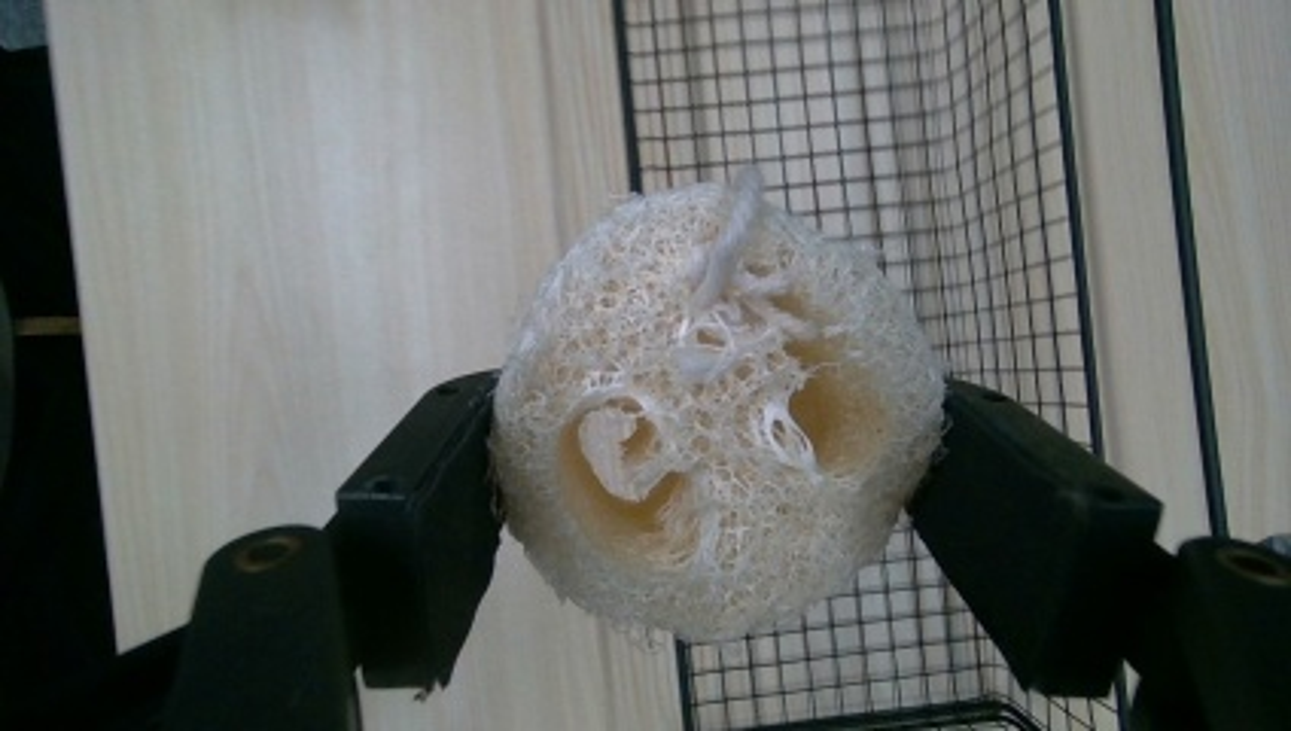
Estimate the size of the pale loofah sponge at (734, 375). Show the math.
Actual size ~ 4.9 cm
Edges: (607, 612), (812, 232)
Apparent size = sqrt((812 - 607)**2 + (612 - 232)**2) = 432 px
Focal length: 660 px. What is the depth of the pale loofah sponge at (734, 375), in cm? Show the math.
Distance = focal length * actual size / apparent size = 660 * 4.9 / 432 = 7.5 cm
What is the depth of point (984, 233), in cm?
29.6
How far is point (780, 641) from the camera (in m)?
0.29
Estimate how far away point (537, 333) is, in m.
0.07
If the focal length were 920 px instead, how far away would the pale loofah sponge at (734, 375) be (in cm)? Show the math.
Distance = focal length * actual size / apparent size = 920 * 4.9 / 432 = 10.4 cm
